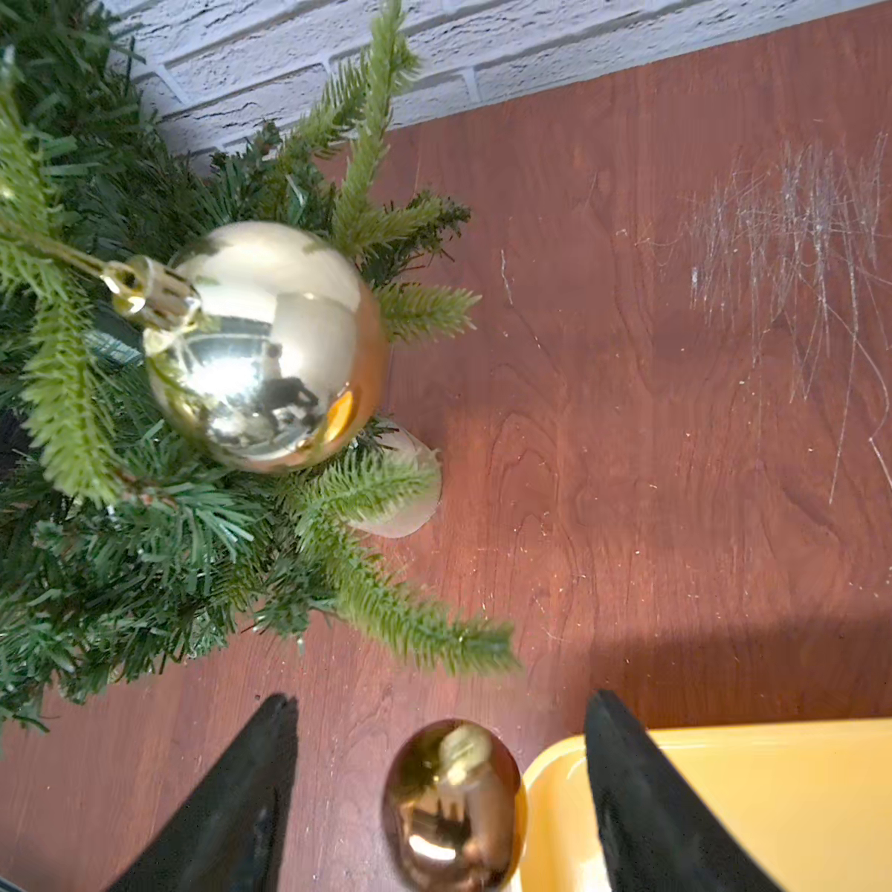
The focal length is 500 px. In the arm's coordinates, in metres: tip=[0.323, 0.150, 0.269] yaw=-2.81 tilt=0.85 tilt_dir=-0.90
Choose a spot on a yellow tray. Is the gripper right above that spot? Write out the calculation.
Yellow tray: at (885, 803)
Spot straight below the gripper: (590, 651)
Gap right in the picture ≈ 0.141 m
Gap up in the picture ≈ -0.064 m
Picture right, in the arm's axes = (cos(yaw), sin(yaw)) = (cos(-2.81), sin(-2.81)) = (-0.946, -0.326)
Picture up, in the arm's axes = (-sin(yaw), cos(yaw)) = (0.326, -0.946)
Move = gap right × picture right + gap up × picture up = 0.141 × (-0.946, -0.326) + (-0.064) × (0.326, -0.946) = (-0.154, 0.015) m
Goal = tip + move = (0.323, 0.150) + (-0.154, 0.015) = (0.169, 0.165) m
Distance to move = √((-0.154)² + 0.015²) = 0.155 m
Lined up (within 0.02 m)? 0.155 ≥ 0.02, so no
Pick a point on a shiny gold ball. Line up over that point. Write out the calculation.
Shiny gold ball: at (266, 345)
Spot straight below the gripper: (590, 651)
Gap right in the picture ≈ -0.031 m
Gap up in the picture ≈ 0.069 m
Picture right, in the arm's axes = (cos(yaw), sin(yaw)) = (cos(-2.81), sin(-2.81)) = (-0.946, -0.326)
Picture up, in the arm's axes = (-sin(yaw), cos(yaw)) = (0.326, -0.946)
Move = gap right × picture right + gap up × picture up = -0.031 × (-0.946, -0.326) + 0.069 × (0.326, -0.946) = (0.052, -0.055) m
Goal = tip + move = (0.323, 0.150) + (0.052, -0.055) = (0.375, 0.095) m
Distance to move = √(0.052² + (-0.055)²) = 0.076 m
Already lined up (within 0.02 m)? 0.076 ≥ 0.02, so no
